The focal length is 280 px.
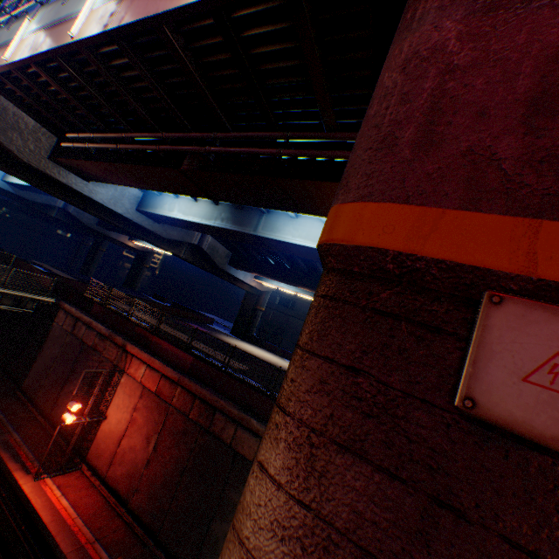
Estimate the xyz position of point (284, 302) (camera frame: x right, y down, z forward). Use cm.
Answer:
(85, 411, 4962)

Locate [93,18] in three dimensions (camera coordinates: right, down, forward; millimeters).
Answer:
(-5139, -7218, 7738)

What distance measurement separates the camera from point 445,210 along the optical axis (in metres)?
1.67

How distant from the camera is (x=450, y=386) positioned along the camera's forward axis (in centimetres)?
146

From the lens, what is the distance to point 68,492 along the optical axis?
12.3m

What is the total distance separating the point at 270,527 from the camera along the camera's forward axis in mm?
1631

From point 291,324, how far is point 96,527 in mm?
37101

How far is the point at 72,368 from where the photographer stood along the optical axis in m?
16.8

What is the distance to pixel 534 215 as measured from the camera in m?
1.47

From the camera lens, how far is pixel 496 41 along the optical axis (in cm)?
184

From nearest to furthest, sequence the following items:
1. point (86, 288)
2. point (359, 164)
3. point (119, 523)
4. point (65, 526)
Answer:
point (359, 164), point (65, 526), point (119, 523), point (86, 288)

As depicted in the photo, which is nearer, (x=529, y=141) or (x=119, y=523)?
(x=529, y=141)

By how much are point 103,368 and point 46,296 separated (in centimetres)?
758

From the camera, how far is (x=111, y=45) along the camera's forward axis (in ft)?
26.2

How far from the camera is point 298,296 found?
4797cm

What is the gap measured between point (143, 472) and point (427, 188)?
15.9 m

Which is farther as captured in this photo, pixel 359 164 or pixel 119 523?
pixel 119 523

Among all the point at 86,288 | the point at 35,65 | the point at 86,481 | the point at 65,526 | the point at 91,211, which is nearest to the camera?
the point at 35,65

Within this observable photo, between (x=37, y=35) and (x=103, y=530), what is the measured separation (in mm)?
18619

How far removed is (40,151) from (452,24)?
19114mm

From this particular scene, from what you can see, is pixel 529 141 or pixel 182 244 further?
pixel 182 244

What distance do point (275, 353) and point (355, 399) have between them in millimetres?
34787

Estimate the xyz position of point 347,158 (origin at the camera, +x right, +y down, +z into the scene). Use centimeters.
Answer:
(162, -290, 670)
